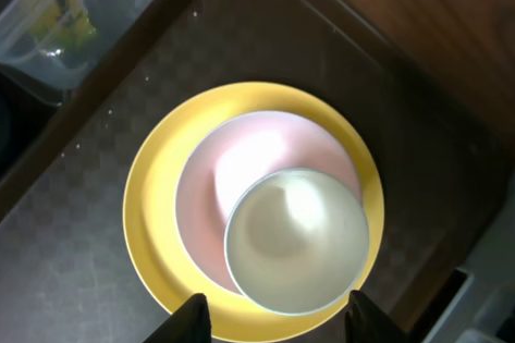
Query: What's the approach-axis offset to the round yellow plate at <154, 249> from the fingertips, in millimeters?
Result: 147 millimeters.
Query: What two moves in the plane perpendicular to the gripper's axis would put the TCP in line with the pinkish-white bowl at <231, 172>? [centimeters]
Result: 3.0 centimeters to the left and 2.3 centimeters down.
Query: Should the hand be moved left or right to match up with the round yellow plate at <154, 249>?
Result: Left.
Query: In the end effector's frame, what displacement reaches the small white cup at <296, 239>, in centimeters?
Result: 1.7 centimeters to the right, 6.5 centimeters down and 14.7 centimeters forward.
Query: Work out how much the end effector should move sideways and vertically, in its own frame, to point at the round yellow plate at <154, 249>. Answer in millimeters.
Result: 87 millimeters to the left and 75 millimeters down.
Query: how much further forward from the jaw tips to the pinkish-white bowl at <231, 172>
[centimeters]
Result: 17.1 centimeters.
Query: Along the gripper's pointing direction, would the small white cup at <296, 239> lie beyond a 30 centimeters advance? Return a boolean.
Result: False
